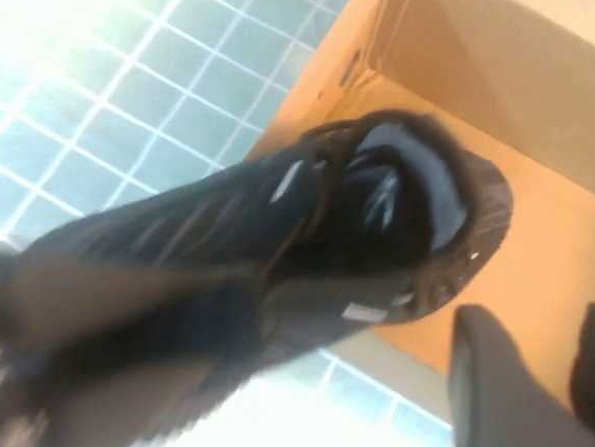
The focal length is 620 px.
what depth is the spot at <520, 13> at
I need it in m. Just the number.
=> 0.365
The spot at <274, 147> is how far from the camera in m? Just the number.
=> 0.336
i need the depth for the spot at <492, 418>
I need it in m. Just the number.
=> 0.079
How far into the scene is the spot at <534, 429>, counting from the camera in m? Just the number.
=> 0.076
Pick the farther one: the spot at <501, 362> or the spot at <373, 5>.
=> spot at <373, 5>
